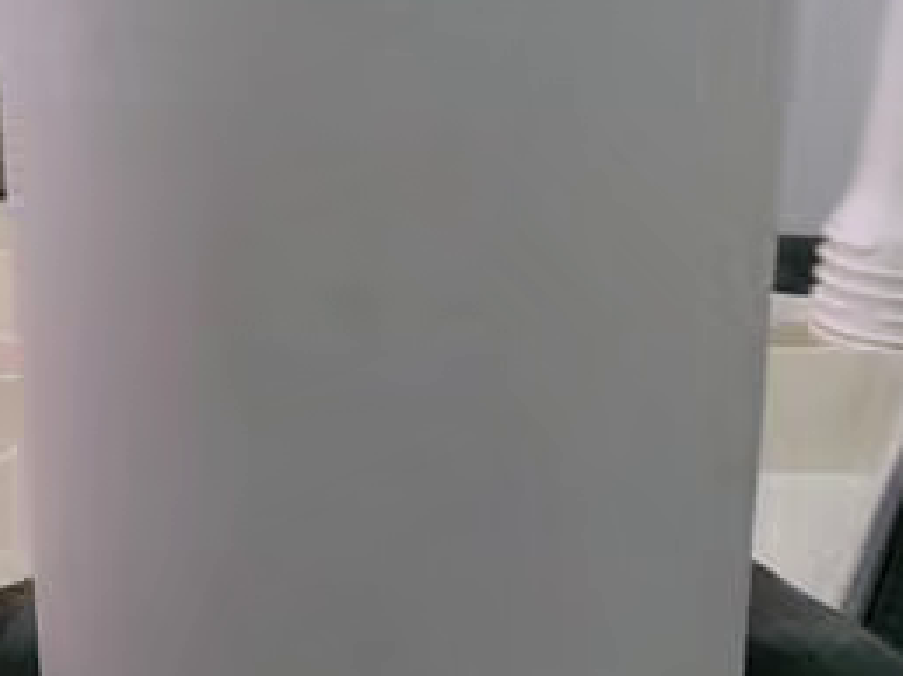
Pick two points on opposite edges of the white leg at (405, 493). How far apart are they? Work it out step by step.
True span: about 3.4 cm
Edge pixels: (33, 493), (754, 493)
Span in the image = 754 - 33 = 721 px
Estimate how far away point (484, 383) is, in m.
0.059
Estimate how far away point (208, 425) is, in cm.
6.1
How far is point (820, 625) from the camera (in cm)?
7.3
